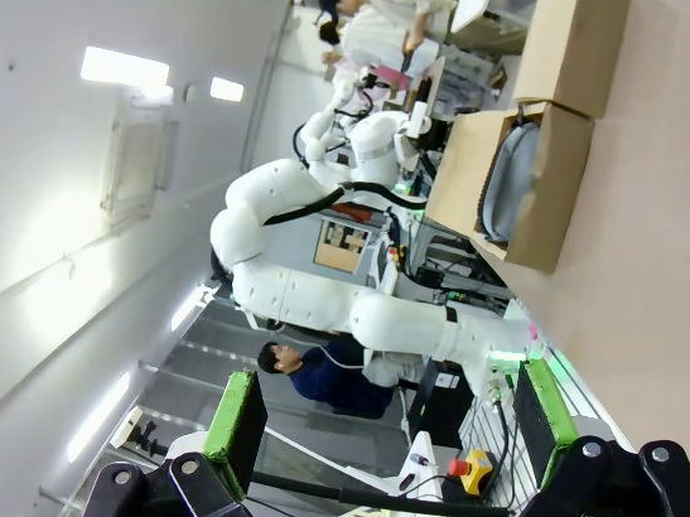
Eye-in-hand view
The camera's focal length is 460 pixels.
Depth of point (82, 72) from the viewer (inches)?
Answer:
Its depth is about 78 inches.
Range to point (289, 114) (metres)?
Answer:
Point (289, 114) sits about 5.20 metres away.
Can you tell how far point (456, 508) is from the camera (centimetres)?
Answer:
Its depth is about 62 centimetres.
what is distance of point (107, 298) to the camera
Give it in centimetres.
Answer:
Roughly 281 centimetres.
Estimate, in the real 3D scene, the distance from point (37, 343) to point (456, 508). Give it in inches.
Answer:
~93 inches
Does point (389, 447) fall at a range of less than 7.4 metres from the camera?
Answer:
Yes.
